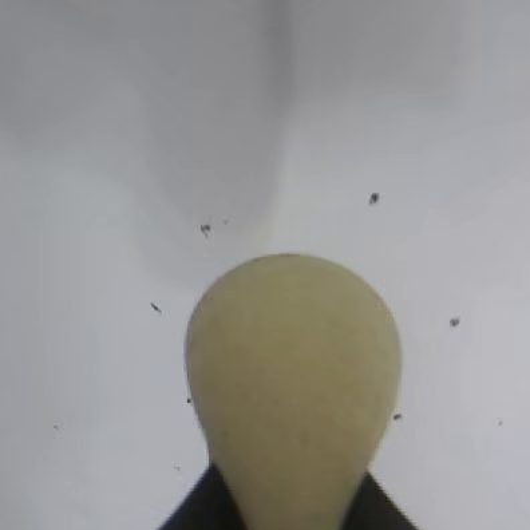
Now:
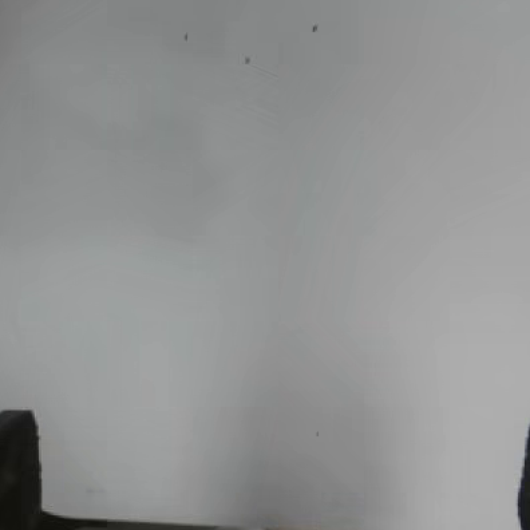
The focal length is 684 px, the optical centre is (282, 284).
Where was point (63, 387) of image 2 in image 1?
out of view
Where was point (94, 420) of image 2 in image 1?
out of view
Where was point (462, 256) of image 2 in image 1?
out of view
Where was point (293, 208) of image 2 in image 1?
out of view
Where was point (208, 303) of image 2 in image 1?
out of view
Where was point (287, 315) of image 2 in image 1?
out of view
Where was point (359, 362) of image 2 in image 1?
out of view
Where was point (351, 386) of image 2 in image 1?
out of view
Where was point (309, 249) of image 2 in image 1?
out of view
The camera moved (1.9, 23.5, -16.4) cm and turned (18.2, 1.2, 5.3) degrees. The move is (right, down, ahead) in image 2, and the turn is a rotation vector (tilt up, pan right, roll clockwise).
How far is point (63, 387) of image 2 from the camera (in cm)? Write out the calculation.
Same point in image 1: out of view, so can't triangulate
Depth by eye: about 35.7 cm
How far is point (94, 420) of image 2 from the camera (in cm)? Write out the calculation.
Same point in image 1: out of view, so can't triangulate
Depth by eye: about 35.7 cm
